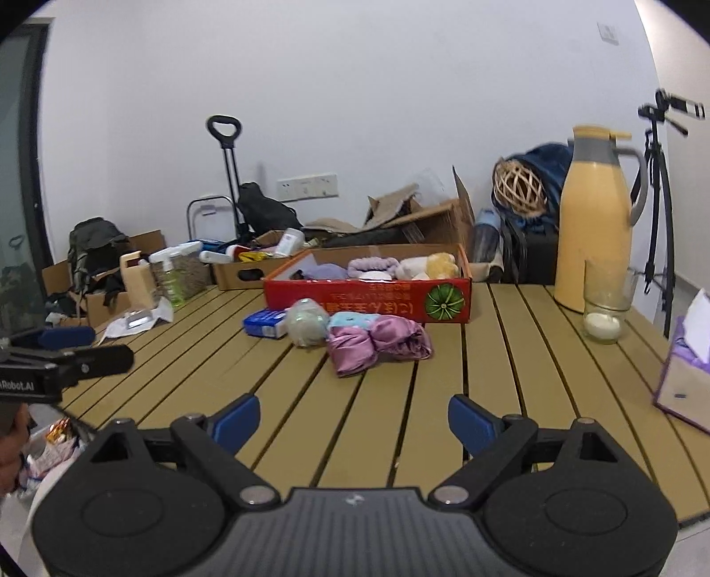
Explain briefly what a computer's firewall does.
A firewall monitors network traffic and blocks connections that its rules don't allow.

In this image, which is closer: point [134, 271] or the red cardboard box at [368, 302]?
The red cardboard box at [368, 302]

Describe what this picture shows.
A black robot gripper with blue pads faces a slatted table holding a red box of soft items, some cloth, a yellow jug and a glass, with cardboard boxes and other clutter near a white wall.

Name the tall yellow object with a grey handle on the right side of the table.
It is a thermos jug.

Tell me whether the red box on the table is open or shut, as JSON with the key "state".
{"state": "open"}

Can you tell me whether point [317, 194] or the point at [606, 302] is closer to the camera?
The point at [606, 302]

